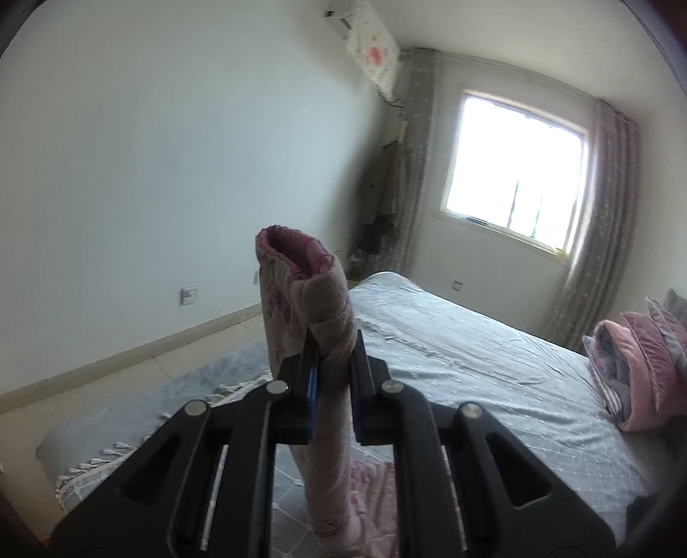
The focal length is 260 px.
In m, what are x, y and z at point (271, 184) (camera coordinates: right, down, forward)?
(-0.321, -0.447, 1.283)

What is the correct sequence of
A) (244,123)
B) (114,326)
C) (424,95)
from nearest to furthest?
1. (114,326)
2. (244,123)
3. (424,95)

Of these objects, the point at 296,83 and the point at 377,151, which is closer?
the point at 296,83

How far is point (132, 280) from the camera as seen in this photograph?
797 mm

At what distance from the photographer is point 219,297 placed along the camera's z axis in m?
1.239

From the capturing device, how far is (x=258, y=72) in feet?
2.959

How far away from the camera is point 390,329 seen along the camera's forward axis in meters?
0.928

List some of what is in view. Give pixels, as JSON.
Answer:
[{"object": "sleeve", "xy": [301, 279]}]

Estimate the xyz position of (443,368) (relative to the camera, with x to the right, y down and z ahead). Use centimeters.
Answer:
(35.1, 31.2, 75.5)

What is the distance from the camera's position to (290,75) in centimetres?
105.4

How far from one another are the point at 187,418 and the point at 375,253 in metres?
2.251

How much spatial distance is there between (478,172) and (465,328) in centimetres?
165.1

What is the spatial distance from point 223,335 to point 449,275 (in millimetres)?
1909

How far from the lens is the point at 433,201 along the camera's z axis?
218.8 cm

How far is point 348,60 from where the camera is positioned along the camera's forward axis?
133.9cm

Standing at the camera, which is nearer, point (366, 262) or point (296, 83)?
point (296, 83)

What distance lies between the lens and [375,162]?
6.686ft

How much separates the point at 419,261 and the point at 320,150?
1373 mm
